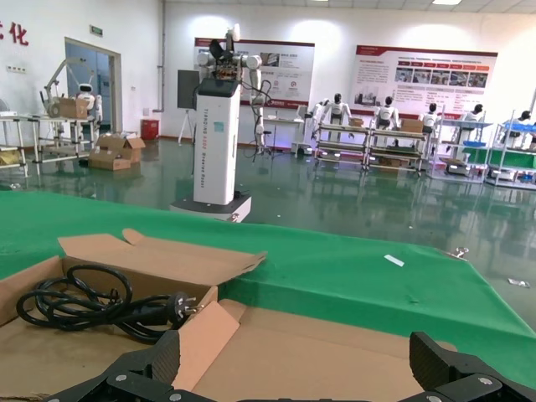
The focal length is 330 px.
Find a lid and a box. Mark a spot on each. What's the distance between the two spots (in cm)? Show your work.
Lid: at (181, 261), depth ~ 58.4 cm
Box: at (410, 126), depth ~ 576.2 cm
Difference across the image ~ 302.2 cm
Depth difference = 576.2 - 58.4 = 517.8 cm
Straight-line distance = sqrt(difference across the image**2 + depth difference**2) = sqrt(302.2**2 + 517.8**2) = 599.5 cm
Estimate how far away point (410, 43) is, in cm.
585.9
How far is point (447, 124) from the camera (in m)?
5.817
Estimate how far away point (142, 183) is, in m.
4.123
